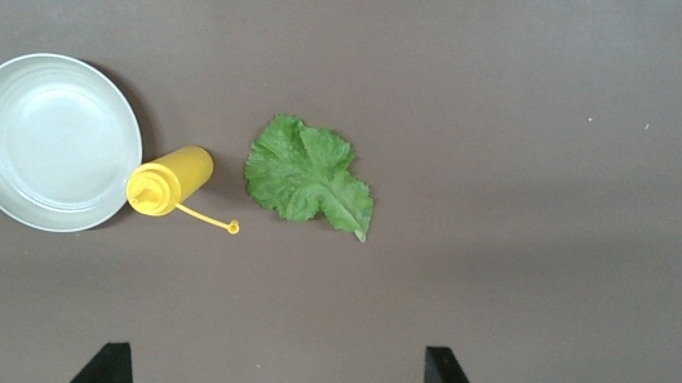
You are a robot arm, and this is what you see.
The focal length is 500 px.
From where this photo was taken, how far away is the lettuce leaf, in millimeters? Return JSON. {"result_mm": 561}
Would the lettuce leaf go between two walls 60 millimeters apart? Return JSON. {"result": false}
